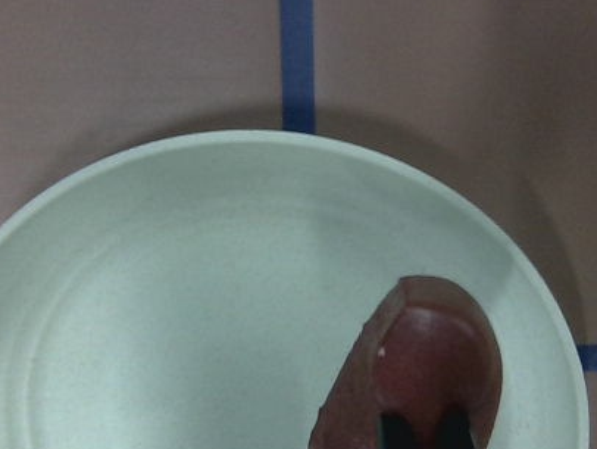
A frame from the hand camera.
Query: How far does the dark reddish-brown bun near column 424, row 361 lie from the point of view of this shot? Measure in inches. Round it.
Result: 6 inches
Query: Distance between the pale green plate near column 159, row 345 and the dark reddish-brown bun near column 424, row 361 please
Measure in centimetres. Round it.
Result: 10 centimetres
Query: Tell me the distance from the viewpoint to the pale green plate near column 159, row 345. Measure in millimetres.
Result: 226 millimetres
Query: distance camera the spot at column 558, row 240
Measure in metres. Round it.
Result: 0.21 metres
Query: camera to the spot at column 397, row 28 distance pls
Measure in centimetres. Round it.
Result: 20 centimetres
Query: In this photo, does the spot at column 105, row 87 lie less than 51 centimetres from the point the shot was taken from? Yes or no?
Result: yes
